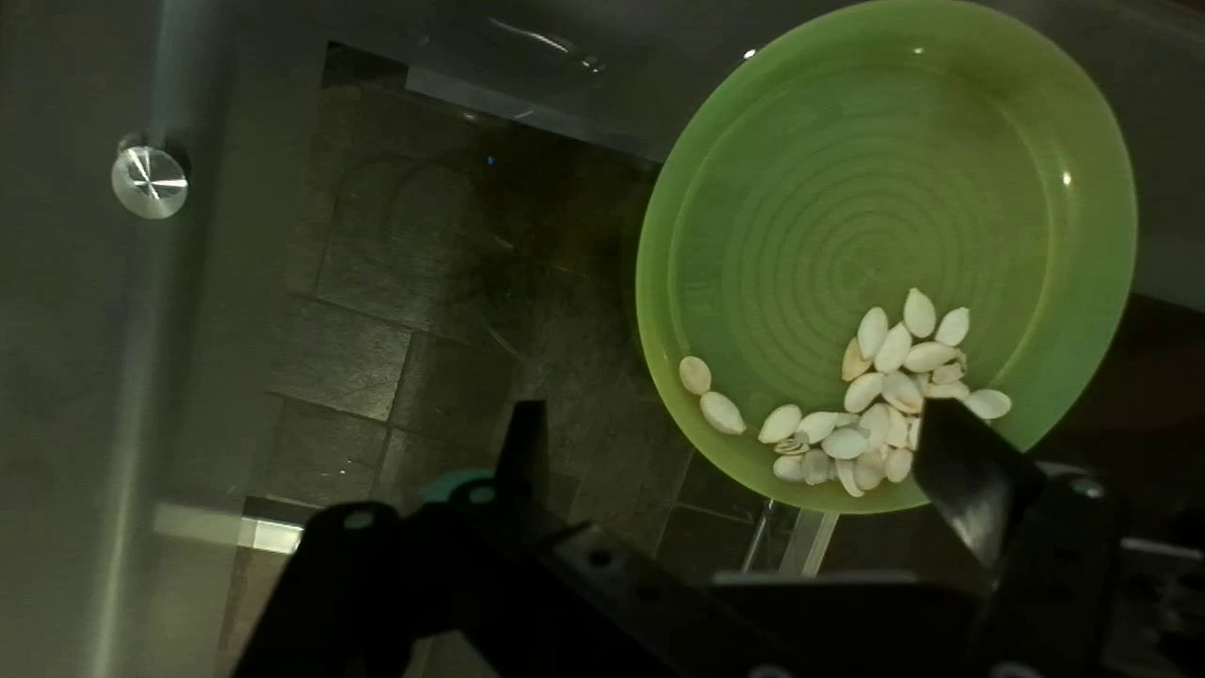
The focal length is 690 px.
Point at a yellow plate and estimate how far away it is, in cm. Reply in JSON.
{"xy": [885, 179], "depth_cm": 26.0}
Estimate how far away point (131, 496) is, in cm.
27.7
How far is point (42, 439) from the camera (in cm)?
26.7
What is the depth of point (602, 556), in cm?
9.2
